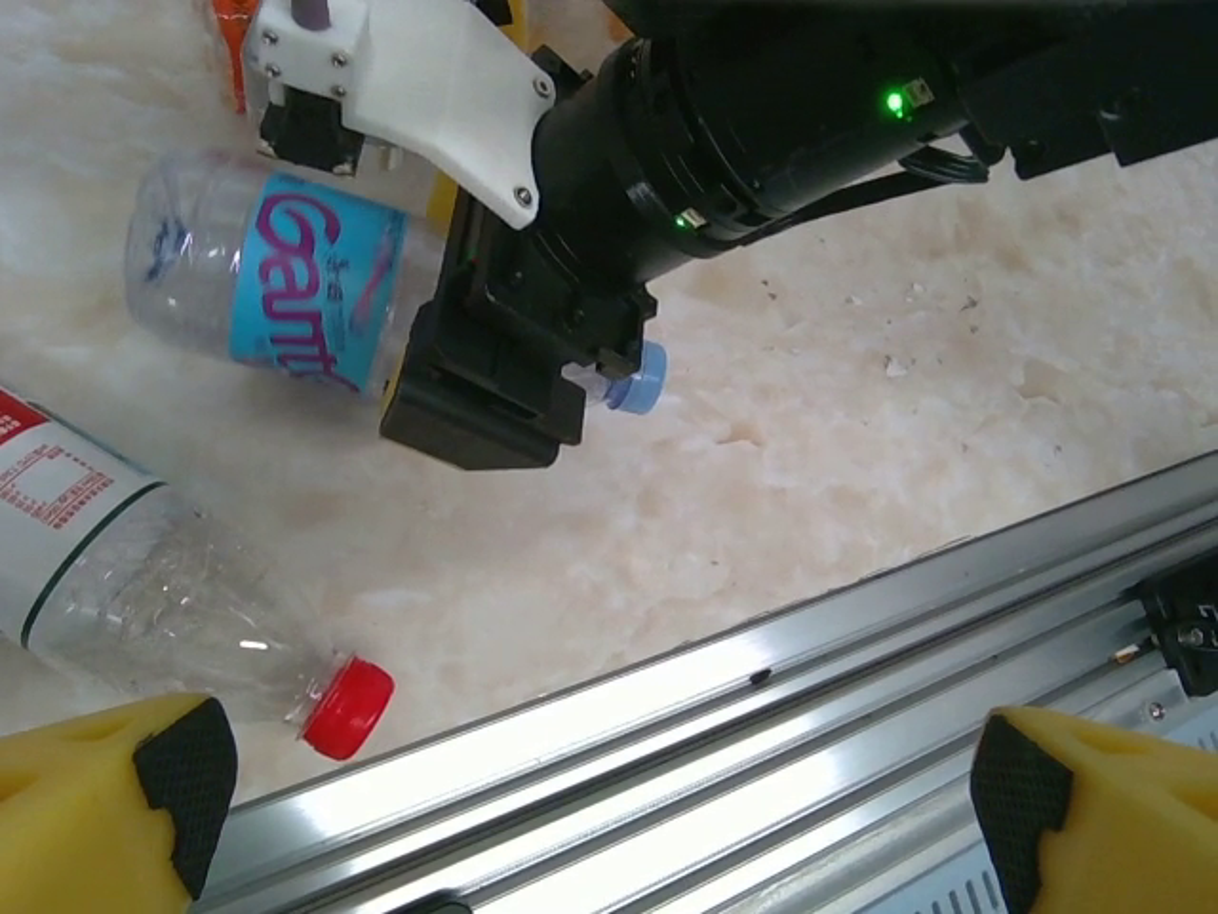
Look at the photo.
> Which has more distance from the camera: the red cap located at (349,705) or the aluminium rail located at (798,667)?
The aluminium rail.
